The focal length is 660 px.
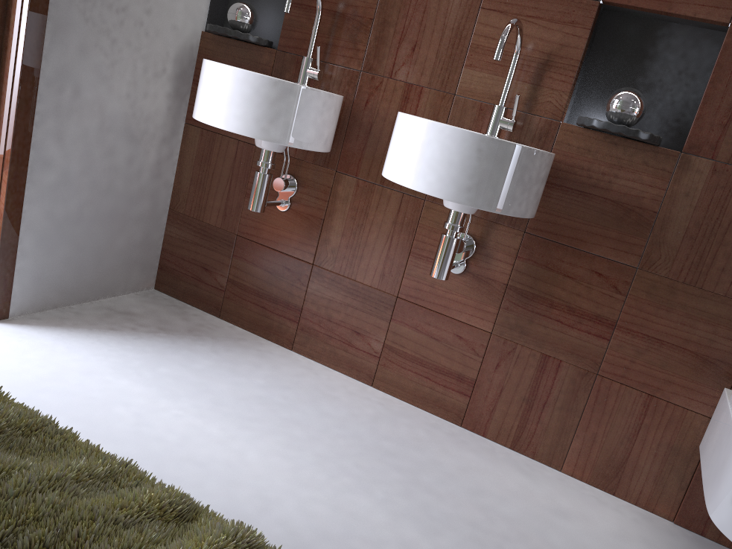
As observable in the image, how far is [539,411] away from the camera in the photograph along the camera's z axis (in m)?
1.93

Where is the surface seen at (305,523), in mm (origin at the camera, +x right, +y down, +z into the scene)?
(-128, 529, 1403)

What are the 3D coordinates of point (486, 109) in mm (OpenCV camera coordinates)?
(345, -473, 1889)

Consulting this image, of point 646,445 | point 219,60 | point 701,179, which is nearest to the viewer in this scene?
point 701,179

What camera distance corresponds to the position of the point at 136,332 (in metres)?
2.10

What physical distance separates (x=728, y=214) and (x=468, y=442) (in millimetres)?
940

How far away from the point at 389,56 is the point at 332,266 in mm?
677

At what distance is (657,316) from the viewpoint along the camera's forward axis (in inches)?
69.5

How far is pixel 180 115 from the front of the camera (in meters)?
2.32

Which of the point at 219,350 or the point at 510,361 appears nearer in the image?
the point at 510,361

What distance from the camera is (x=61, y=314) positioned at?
2.08 meters

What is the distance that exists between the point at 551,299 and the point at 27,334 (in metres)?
1.50

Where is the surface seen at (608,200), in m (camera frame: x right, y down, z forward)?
(0.65, -0.20, 1.78)

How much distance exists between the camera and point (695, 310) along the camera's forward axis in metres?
1.72

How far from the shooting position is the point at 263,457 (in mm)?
1605

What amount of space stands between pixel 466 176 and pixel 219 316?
1211 mm

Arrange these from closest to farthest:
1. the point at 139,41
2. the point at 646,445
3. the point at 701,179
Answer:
the point at 701,179
the point at 646,445
the point at 139,41

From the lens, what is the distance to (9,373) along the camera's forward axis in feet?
5.48

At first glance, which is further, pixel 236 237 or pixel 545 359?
pixel 236 237

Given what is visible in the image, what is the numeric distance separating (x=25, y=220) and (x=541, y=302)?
4.92 ft

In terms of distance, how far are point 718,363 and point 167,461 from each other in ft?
4.58

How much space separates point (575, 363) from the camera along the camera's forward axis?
6.14ft

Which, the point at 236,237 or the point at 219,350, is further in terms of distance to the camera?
the point at 236,237
